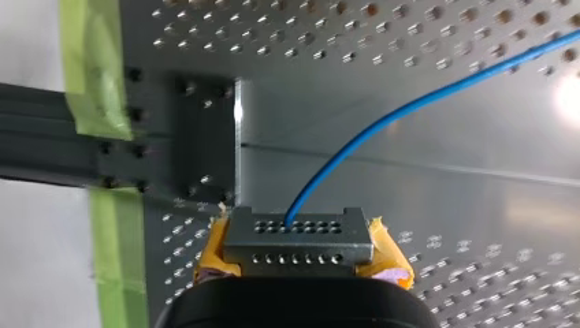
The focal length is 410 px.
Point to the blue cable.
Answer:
(382,123)

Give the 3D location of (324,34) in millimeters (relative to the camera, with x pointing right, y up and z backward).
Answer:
(22, 94, -275)

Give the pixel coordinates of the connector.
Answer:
(294,237)

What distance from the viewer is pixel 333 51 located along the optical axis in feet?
0.907

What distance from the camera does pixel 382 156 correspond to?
0.948 feet

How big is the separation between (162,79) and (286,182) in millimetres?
121

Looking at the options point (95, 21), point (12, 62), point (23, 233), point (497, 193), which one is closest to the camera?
point (497, 193)

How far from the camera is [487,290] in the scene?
0.299 metres

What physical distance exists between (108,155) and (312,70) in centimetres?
18.2

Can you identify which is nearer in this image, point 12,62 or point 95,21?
point 95,21

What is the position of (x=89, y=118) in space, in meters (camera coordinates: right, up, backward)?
(-0.161, 0.046, -0.330)

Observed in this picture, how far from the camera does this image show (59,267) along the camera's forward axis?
0.386 meters

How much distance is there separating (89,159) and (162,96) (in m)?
0.095

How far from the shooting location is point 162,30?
0.299 m

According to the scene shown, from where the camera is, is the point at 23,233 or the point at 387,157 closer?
the point at 387,157

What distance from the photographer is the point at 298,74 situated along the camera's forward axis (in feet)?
0.939

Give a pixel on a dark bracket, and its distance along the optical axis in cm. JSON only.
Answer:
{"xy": [205, 137], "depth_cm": 31.1}

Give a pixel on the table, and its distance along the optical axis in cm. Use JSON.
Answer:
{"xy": [443, 178], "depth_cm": 28.4}

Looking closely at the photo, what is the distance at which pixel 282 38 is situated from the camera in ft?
0.924

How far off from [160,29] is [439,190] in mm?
230

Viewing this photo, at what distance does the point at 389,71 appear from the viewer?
10.72 inches
